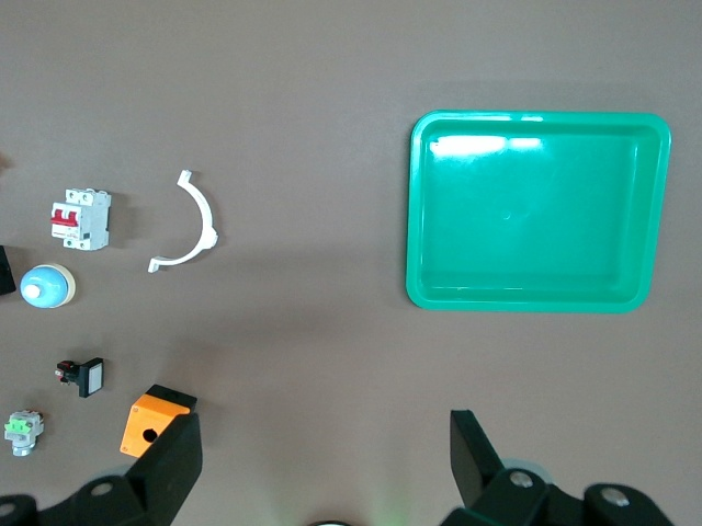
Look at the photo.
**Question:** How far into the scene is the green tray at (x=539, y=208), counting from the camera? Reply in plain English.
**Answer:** Close to 58.3 cm.

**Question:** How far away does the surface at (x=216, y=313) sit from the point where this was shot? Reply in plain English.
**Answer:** The depth is 62.5 cm.

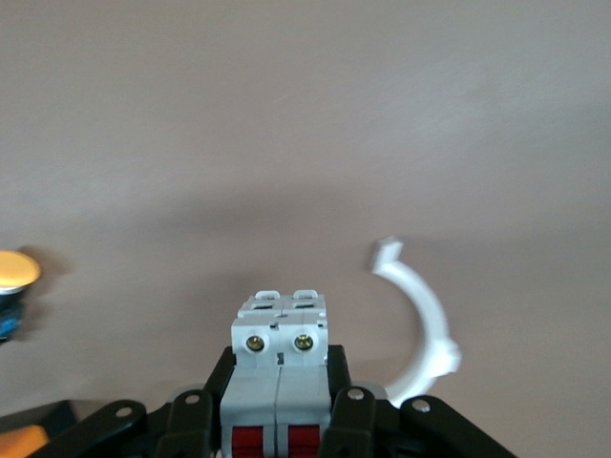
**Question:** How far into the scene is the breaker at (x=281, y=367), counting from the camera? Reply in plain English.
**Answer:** Close to 13.4 cm.

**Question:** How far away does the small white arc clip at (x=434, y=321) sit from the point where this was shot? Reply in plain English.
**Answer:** The depth is 27.6 cm.

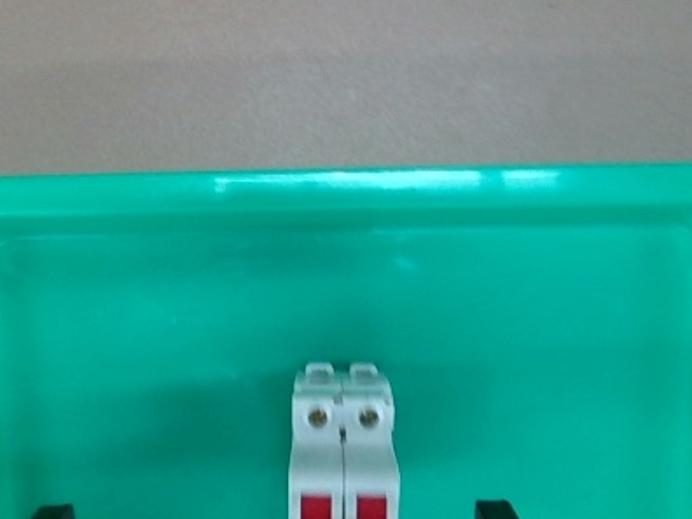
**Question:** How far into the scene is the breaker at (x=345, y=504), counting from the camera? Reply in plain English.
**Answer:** Close to 21.4 cm.

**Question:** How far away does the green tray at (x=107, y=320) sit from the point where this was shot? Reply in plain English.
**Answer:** The depth is 27.0 cm.

